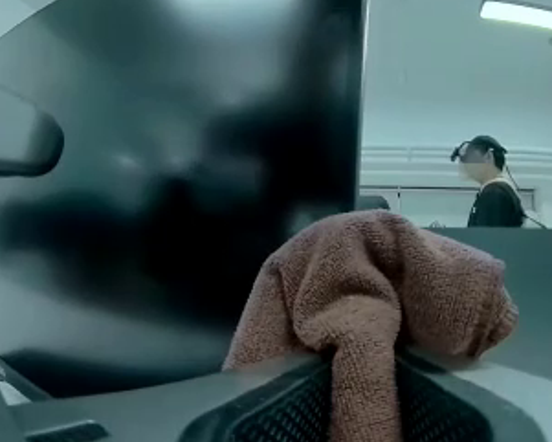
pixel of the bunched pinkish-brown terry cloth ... (373, 287)
